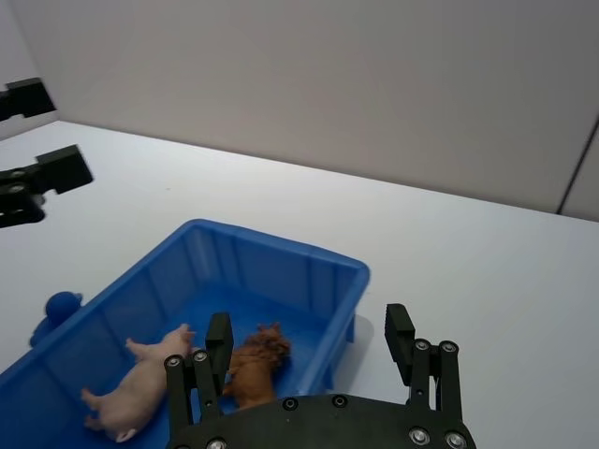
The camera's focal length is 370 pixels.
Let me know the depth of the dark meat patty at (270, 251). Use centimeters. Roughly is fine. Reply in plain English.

I don't see the dark meat patty anywhere in the frame.

distance camera the pig at (143, 383)
Use centimeters. Roughly is fine. Reply in plain English.

Estimated at 25cm.

